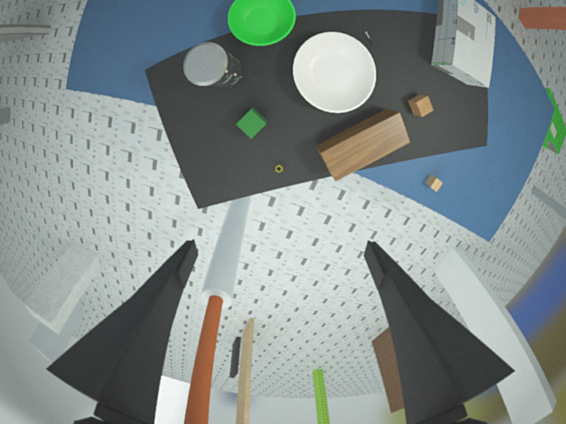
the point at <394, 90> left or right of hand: Right
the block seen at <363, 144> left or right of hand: Right
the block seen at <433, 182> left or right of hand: Right
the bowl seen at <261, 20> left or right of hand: Left
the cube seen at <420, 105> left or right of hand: Right
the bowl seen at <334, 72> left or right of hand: Right
